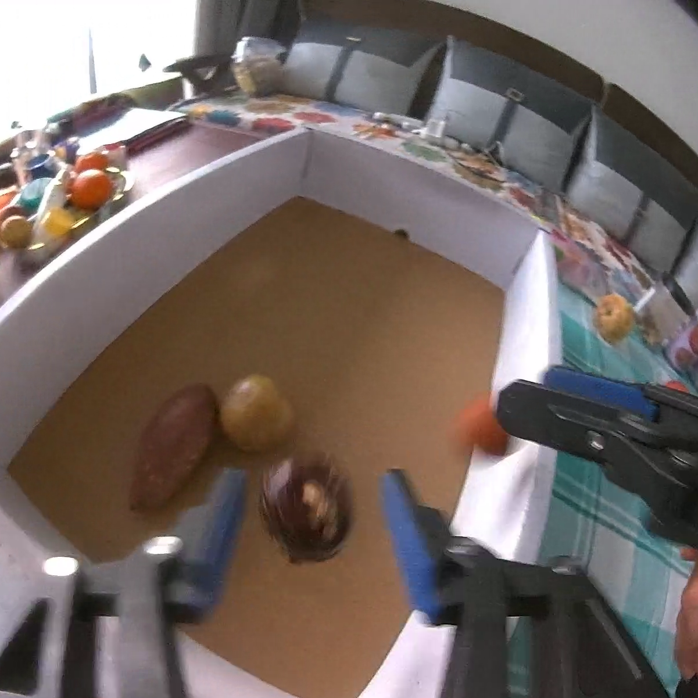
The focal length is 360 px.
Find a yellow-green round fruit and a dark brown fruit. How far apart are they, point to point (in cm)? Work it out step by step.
Yellow-green round fruit: pixel (256, 413), depth ≈ 20.4 cm
Dark brown fruit: pixel (307, 509), depth ≈ 10.8 cm
Gap across the image ≈ 3.8 cm
Depth gap = 20.4 - 10.8 = 9.6 cm
Distance = √(gap across the image² + depth gap²) = √(3.8² + 9.6²) = 10.3 cm
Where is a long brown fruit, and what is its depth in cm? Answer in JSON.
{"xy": [176, 445], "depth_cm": 19.9}
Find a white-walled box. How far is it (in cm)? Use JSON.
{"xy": [211, 192], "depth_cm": 27.2}
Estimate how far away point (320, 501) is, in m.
0.109
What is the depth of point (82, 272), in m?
0.195
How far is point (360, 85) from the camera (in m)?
0.934
